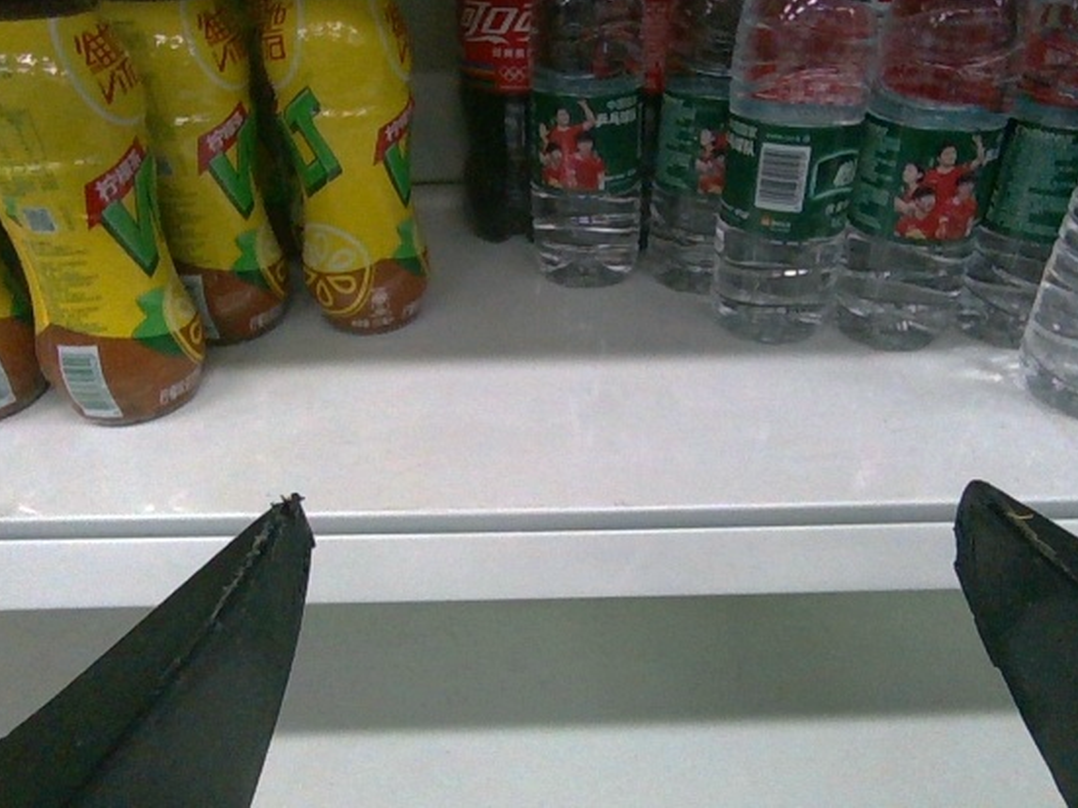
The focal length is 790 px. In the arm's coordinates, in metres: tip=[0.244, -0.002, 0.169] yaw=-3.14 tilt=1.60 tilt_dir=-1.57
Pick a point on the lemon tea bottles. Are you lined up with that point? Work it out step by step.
Lemon tea bottles: pixel (130, 163)
Going straight down, the gripper lands: below the picture
Error right in the picture ≈ -0.173 m
Error up in the picture ≈ 0.222 m
Picture right, in the arm's axes = (cos(yaw), sin(yaw)) = (cos(-3.14), sin(-3.14)) = (-1.000, -0.002)
Picture up, in the arm's axes = (-sin(yaw), cos(yaw)) = (0.002, -1.000)
Move = error right × picture right + error up × picture up = -0.173 × (-1.000, -0.002) + 0.222 × (0.002, -1.000) = (0.173, -0.222) m
Target = tip + move = (0.244, -0.002) + (0.173, -0.222) = (0.417, -0.224) m
Distance to move = √(0.173² + (-0.222)²) = 0.281 m
Lined up (within 0.02 m)? 0.281 ≥ 0.02, so no
